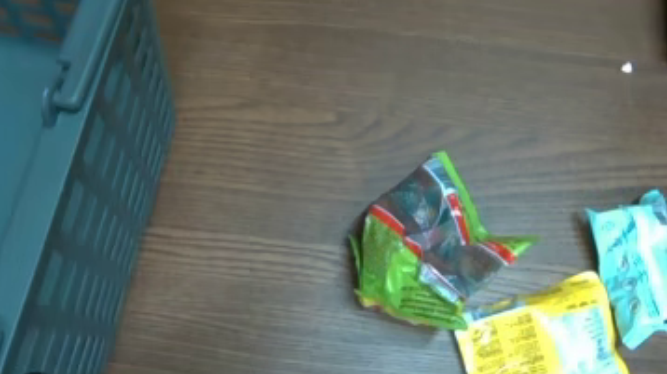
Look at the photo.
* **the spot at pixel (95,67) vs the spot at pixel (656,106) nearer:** The spot at pixel (95,67).
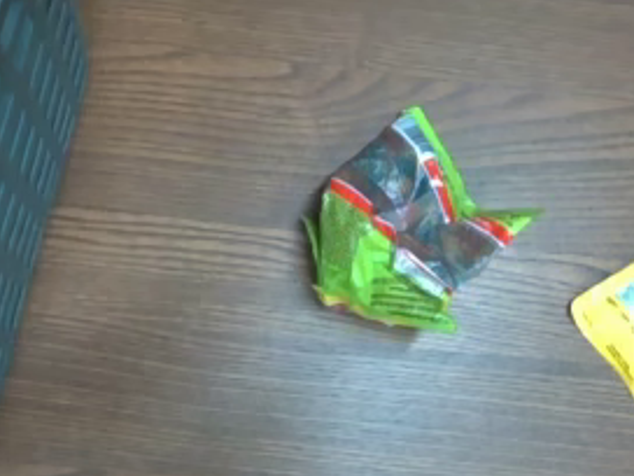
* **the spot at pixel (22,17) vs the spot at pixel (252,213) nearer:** The spot at pixel (22,17).
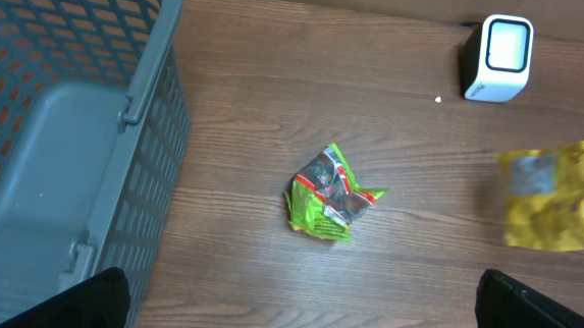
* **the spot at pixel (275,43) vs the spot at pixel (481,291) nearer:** The spot at pixel (481,291).
